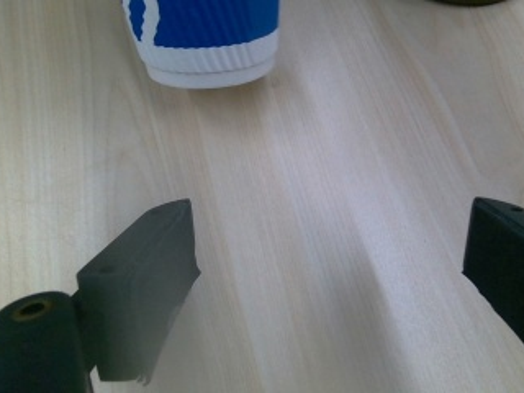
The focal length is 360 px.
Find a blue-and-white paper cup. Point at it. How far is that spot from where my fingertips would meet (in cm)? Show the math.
Where the fingertips would meet: at (327, 216), depth ≈ 11.2 cm
Blue-and-white paper cup: at (207, 40), depth ≈ 13.1 cm
Ahead = object depth − fingertip depth = 13.1 − 11.2 = 1.9 cm
Right of the fingertips ≈ -4.3 cm
Down from the fingertips ≈ -6.4 cm
Total distance = √(ahead² + right² + down²) = √(1.9² + (-4.3)² + (-6.4)²) = 7.9 cm
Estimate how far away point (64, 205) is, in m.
0.16
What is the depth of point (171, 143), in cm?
17.2
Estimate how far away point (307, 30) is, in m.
0.19
